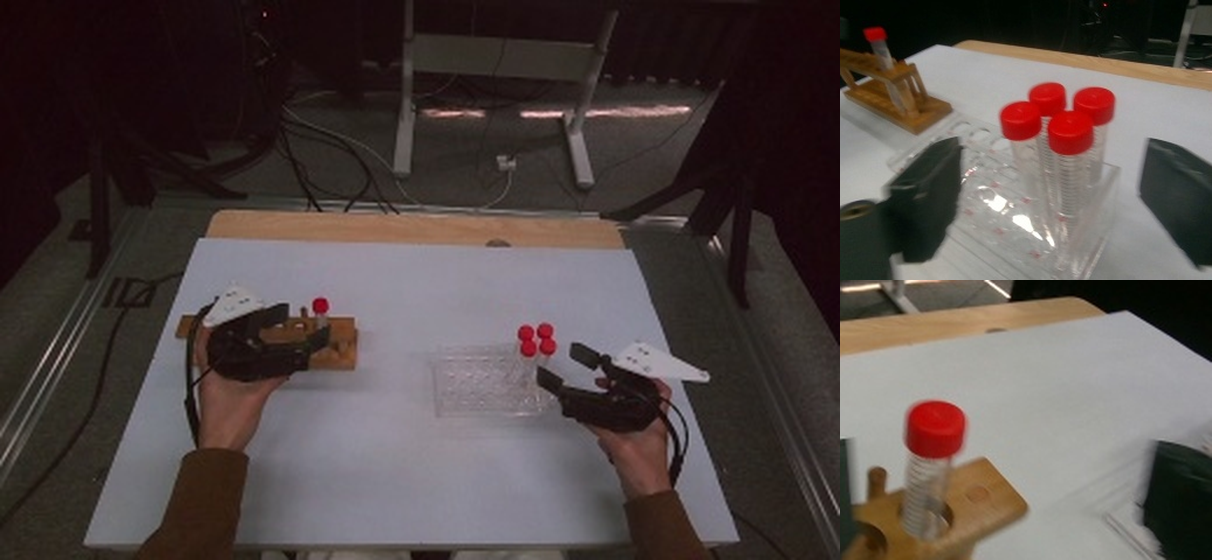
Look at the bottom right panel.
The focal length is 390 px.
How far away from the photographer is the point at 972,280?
7.423ft

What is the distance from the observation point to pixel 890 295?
5.851 ft

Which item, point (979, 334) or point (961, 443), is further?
point (979, 334)

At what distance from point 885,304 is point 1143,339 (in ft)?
4.843

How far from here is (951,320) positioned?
1.703 ft

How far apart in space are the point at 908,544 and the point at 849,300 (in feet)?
5.976

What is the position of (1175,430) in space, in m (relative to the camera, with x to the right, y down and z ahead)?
(0.152, 0.012, 0.430)

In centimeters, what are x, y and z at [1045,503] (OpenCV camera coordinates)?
(1.4, 6.3, 29.2)

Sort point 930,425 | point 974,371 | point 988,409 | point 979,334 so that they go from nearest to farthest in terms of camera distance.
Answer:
point 930,425
point 988,409
point 974,371
point 979,334

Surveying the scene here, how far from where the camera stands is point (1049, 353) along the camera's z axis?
0.479 metres

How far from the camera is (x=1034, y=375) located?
431 mm

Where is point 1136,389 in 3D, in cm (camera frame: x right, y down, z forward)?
(12.4, -3.4, 47.5)

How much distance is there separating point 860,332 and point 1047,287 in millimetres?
1294

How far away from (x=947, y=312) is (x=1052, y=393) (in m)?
0.213

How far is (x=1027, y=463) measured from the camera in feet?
1.055

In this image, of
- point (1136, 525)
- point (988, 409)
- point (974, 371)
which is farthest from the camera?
point (974, 371)

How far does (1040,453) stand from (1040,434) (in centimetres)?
2.7

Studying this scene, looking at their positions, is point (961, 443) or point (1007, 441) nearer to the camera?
point (961, 443)

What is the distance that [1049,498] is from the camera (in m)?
0.298

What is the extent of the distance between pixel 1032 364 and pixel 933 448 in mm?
333

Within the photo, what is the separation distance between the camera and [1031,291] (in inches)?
64.40

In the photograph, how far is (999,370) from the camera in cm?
41.8

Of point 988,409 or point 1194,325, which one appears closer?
point 988,409
